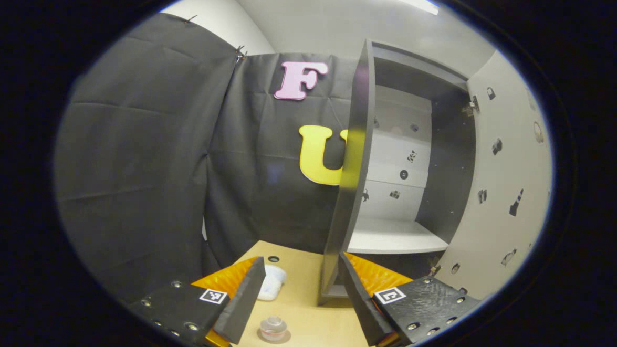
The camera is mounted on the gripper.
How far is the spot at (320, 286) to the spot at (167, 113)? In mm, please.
1117mm
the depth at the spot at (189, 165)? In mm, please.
694mm
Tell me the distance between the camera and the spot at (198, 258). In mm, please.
726mm
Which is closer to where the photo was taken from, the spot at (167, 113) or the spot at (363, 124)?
the spot at (363, 124)
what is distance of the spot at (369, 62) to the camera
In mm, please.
312mm
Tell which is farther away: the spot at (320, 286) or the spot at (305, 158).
the spot at (305, 158)
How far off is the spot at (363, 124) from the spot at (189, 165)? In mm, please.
805mm
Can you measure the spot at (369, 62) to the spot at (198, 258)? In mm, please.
1278mm
